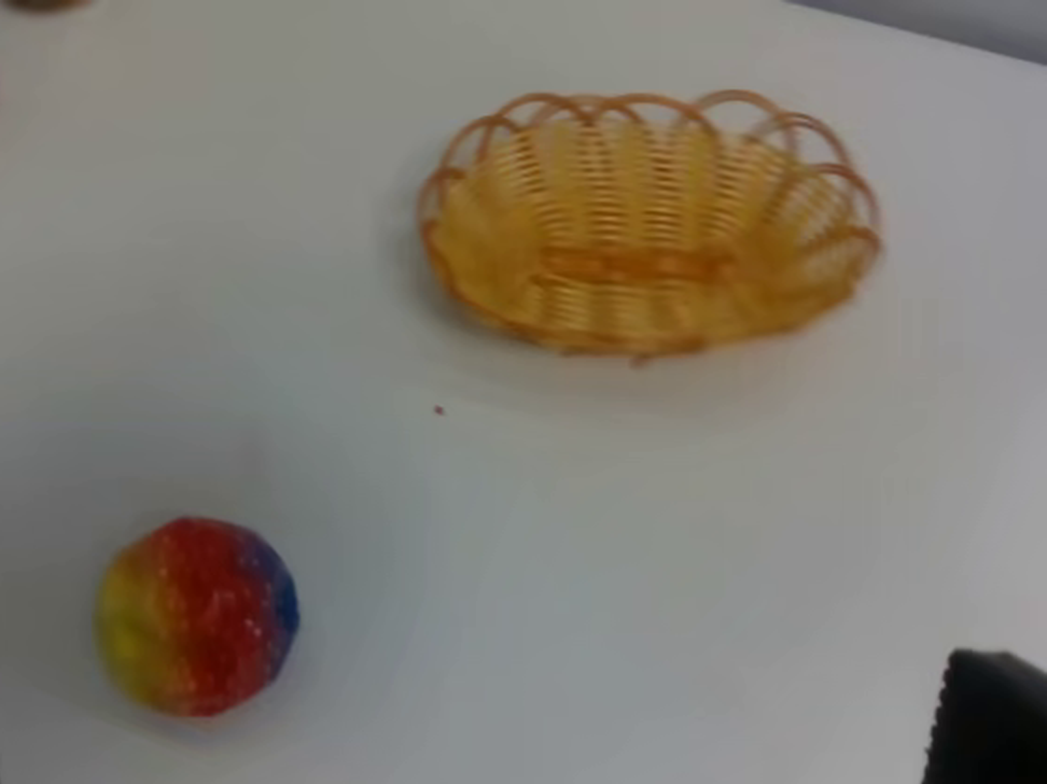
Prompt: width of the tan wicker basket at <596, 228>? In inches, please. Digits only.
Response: 7.5

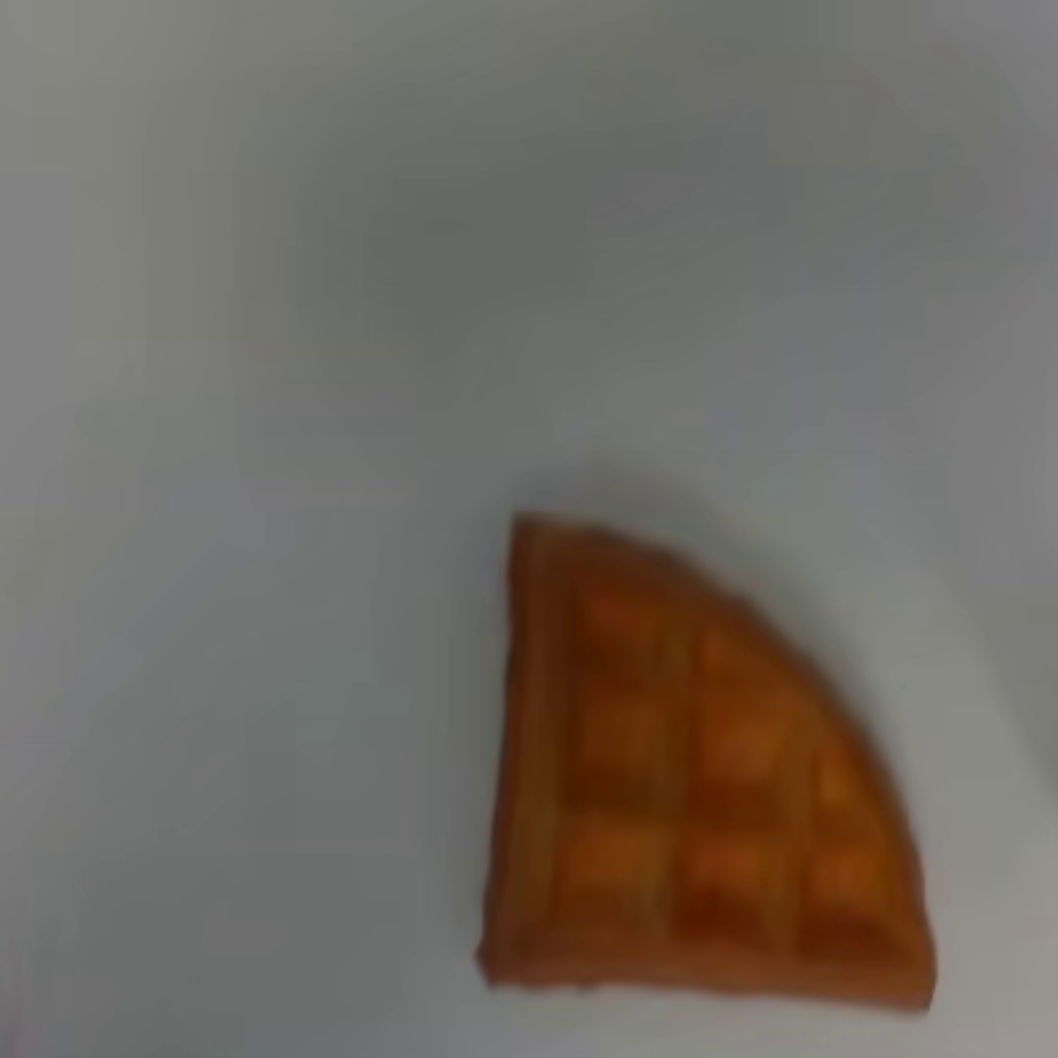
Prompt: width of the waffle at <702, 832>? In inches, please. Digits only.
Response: 2.6

